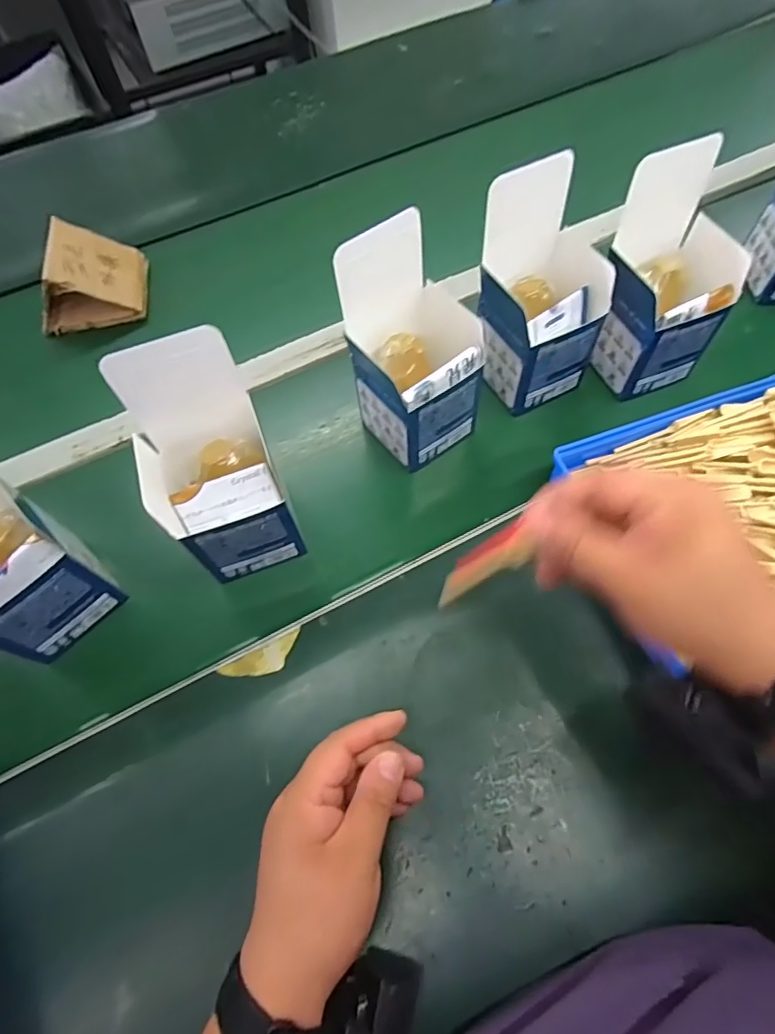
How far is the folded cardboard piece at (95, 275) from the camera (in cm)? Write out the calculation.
Endpoints: (53, 215), (53, 336)
Actual size ≈ 13.7 cm
Size in pixels = 336 - 215 = 121 px
Focal length ≈ 520 px
Depth = focal length × actual size / size in pixels = 520 × 13.7 / 121 = 58.9 cm
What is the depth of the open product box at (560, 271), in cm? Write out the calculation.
Endpoints: (543, 158), (543, 405)
Actual size ≈ 21.8 cm
Size in pixels = 405 - 158 = 247 px
Depth = focal length × actual size / size in pixels = 520 × 21.8 / 247 = 45.9 cm
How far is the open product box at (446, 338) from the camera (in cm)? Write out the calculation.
Endpoints: (387, 219), (434, 460)
Actual size ≈ 21.2 cm
Size in pixels = √((434 - 387)² + (460 - 219)²) = 246 px
Depth = focal length × actual size / size in pixels = 520 × 21.2 / 246 = 44.8 cm
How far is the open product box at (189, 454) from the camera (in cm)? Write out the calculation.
Endpoints: (154, 340), (242, 577)
Actual size ≈ 19.0 cm
Size in pixels = √((242 - 154)² + (577 - 340)²) = 253 px
Depth = focal length × actual size / size in pixels = 520 × 19.0 / 253 = 39.1 cm
